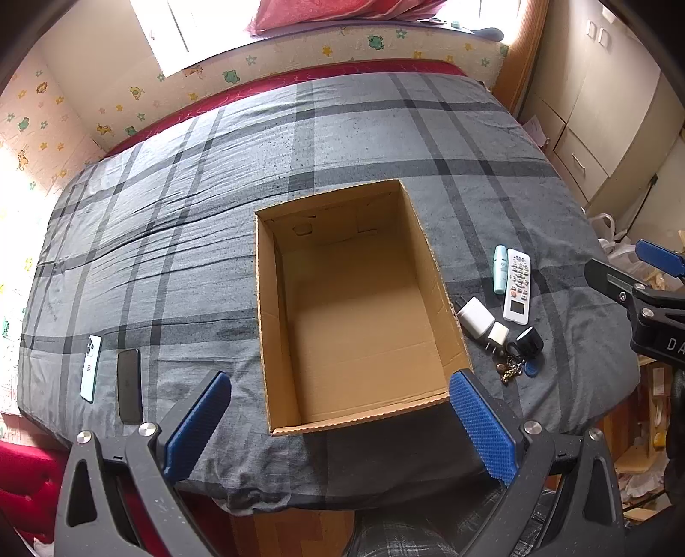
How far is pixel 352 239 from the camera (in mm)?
446

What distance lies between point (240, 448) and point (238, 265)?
316 mm

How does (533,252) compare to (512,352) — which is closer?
(512,352)

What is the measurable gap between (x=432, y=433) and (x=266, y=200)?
518mm

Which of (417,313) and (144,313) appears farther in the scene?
(144,313)

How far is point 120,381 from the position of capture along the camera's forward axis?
1.268ft

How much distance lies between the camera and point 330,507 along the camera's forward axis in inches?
11.15

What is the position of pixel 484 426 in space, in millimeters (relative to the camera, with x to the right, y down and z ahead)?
(53, 48, 77)

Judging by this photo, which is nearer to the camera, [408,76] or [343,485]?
[343,485]

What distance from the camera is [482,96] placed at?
1.948ft

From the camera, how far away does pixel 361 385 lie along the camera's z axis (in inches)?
13.86

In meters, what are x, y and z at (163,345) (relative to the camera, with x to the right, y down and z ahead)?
(-0.330, 0.095, 0.415)

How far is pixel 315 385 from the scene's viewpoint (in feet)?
1.179

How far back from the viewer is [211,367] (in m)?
0.387

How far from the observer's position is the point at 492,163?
1.608 feet

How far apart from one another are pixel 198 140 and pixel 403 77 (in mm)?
724

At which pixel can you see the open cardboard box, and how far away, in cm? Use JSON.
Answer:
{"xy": [355, 308], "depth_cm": 39.8}

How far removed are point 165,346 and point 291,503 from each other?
35.2 centimetres
